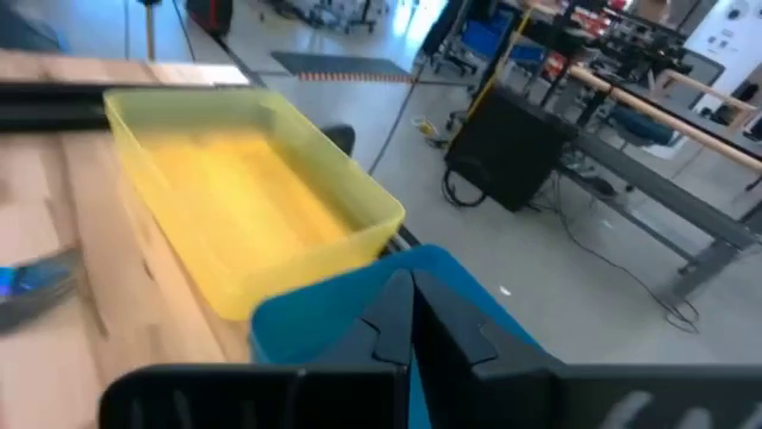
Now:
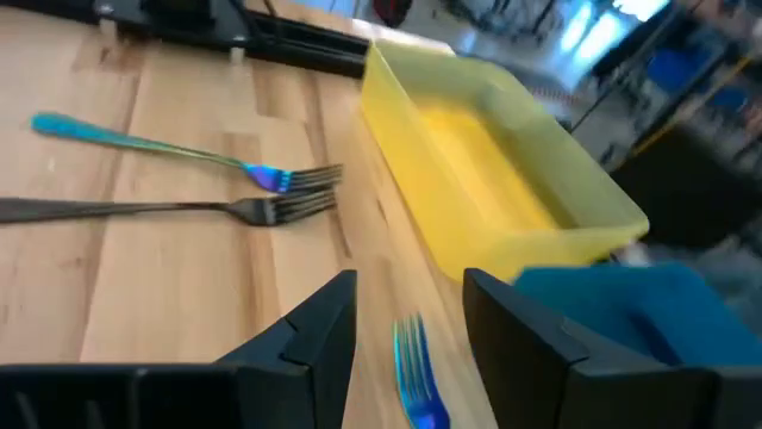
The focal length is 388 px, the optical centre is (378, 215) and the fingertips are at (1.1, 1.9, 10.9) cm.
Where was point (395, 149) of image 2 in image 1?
[155, 203]
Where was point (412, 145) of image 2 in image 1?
[163, 199]
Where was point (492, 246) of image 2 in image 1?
[240, 286]
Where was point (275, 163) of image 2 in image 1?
[4, 258]
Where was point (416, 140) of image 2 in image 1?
[164, 194]
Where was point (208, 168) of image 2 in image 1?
out of view
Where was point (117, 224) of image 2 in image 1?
out of view
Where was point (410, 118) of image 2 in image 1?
[152, 173]
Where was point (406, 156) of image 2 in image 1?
[163, 210]
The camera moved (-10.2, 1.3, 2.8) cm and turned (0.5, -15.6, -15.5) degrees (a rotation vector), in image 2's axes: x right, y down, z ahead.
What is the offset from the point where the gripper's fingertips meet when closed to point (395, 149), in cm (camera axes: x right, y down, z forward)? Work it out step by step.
In image 1: (155, 203)
Lens distortion: small
With the camera's turn undone = (155, 203) rotated by (-0.5, 15.6, 15.5) degrees = (288, 168)
Disparity in x = 288 − 395 = -107 px
Pixels from centre = 288 − 378 = -90 px
Depth = (focal length × move right − pixels from centre × move ahead) / disparity = (388 × (-10.2) − (-90) × 2.8) / (-107) = (-3957.6 − (-252)) / (-107) = -3705.6 / (-107) = 34.6 cm
Right of the camera = (x − centre x) × depth / focal length = (395 − 378) × 34.6 / 388 = 1.5 cm
Down from the camera = (y − centre y) × depth / focal length = (149 − 215) × 34.6 / 388 = -5.9 cm
Offset = (right, down, depth) − fingertips = (1.5, -5.9, 34.6) − (1.1, 1.9, 10.9) = (0.4, -7.8, 23.7) cm
Between the fingers? no
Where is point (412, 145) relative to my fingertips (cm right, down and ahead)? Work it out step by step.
In image 1: (163, 199)
Lens distortion: small
With the camera's turn undone = (163, 199) rotated by (-0.5, 15.6, 15.5) degrees = (295, 166)
Disparity in x = 295 − 412 = -117 px
Pixels from centre = 295 − 378 = -83 px
Depth = (focal length × move right − pixels from centre × move ahead) / disparity = (388 × (-10.2) − (-83) × 2.8) / (-117) = (-3957.6 − (-232.4)) / (-117) = -3725.2 / (-117) = 31.8 cm
Right of the camera = (x − centre x) × depth / focal length = (412 − 378) × 31.8 / 388 = 2.8 cm
Down from the camera = (y − centre y) × depth / focal length = (145 − 215) × 31.8 / 388 = -5.7 cm
Offset = (right, down, depth) − fingertips = (2.8, -5.7, 31.8) − (1.1, 1.9, 10.9) = (1.7, -7.6, 20.9) cm
Between the fingers? no
